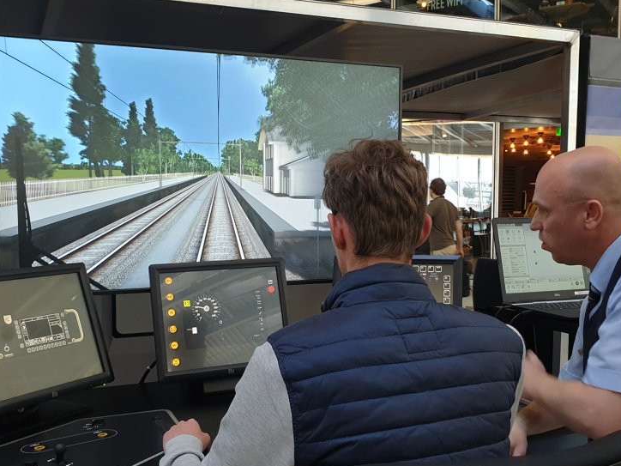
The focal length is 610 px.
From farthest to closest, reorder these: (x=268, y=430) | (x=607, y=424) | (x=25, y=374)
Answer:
(x=25, y=374) → (x=607, y=424) → (x=268, y=430)

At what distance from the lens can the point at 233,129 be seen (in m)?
2.82

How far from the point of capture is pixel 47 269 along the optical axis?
1768mm

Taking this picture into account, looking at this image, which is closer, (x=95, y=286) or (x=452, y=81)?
(x=95, y=286)

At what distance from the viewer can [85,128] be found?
2.53 meters

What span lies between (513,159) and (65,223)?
55.8ft

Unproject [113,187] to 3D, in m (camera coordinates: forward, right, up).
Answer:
(2.60, -0.84, 0.19)

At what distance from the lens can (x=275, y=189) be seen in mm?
2950

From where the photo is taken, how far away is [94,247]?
257cm

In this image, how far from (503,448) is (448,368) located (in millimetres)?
200

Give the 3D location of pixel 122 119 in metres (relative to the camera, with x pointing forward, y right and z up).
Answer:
(2.61, -0.81, 0.49)

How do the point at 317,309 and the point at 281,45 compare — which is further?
the point at 281,45

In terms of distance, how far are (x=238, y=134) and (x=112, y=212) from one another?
67cm

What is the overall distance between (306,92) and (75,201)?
1.18 meters

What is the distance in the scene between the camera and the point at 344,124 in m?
3.03

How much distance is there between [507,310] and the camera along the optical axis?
3.04m

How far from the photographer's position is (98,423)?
165 centimetres

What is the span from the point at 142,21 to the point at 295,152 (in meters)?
2.31

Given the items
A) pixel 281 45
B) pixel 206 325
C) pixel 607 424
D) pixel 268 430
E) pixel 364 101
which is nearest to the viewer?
pixel 268 430

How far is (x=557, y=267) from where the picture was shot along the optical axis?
3188 mm

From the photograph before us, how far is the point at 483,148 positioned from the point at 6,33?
8.96m

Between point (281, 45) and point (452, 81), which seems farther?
point (452, 81)

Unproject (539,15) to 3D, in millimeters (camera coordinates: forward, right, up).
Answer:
(5015, 1856, 1762)
